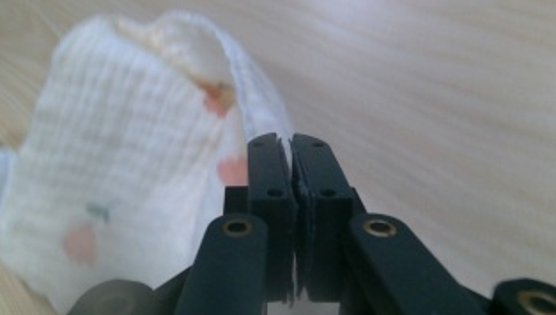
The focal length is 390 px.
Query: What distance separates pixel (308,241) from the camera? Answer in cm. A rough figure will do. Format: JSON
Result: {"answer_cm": 8}
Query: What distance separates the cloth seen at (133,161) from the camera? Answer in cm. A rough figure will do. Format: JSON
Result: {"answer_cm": 15}
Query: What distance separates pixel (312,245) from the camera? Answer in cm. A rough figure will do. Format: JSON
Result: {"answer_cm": 8}
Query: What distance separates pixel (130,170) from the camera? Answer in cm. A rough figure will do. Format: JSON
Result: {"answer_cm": 15}
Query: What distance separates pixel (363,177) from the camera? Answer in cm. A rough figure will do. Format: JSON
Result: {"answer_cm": 17}
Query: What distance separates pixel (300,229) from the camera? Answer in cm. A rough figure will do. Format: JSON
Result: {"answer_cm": 8}
